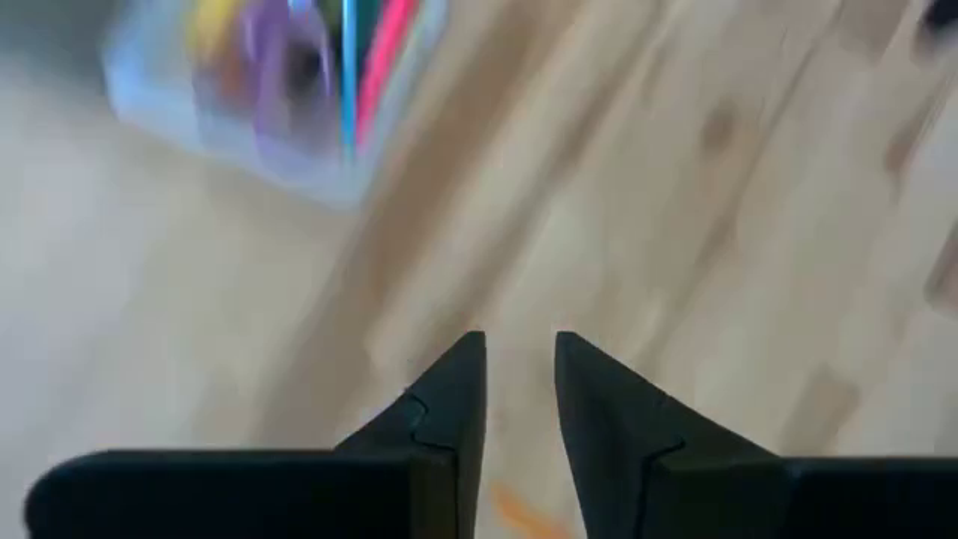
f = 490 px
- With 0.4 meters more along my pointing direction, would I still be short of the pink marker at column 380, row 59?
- no
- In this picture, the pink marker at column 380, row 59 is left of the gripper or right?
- left
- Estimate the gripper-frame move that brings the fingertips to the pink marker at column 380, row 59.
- 0.069 meters to the left, 0.077 meters up, 0.207 meters forward
